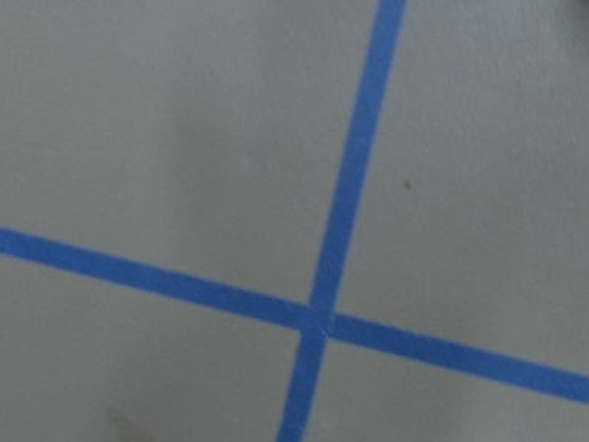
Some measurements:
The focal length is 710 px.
In this picture, how far from the camera is the spot at x=256, y=140?

297 mm

Estimate the distance from the camera to the spot at x=526, y=393.

276 mm

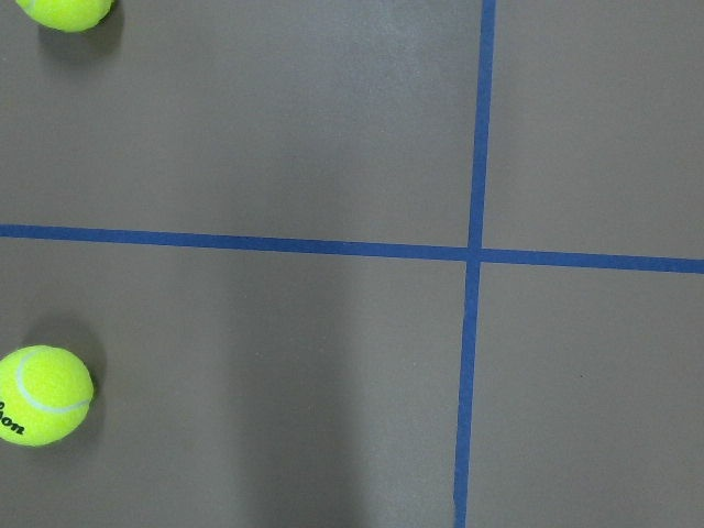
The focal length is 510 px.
In this picture, how far from the camera is the spot at x=22, y=201?

398 mm

Estimate the distance from the camera to the spot at x=113, y=295.

393 mm

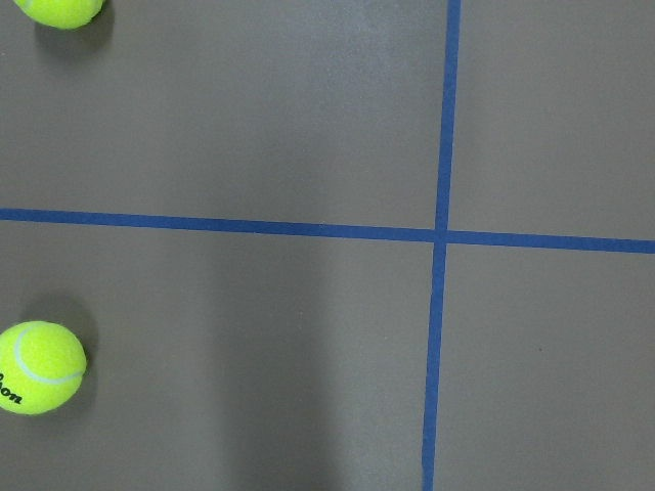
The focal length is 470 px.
In this picture, how far from the camera is the spot at x=323, y=64?

381 mm

Estimate the distance from the camera to the spot at x=559, y=232.

369 mm

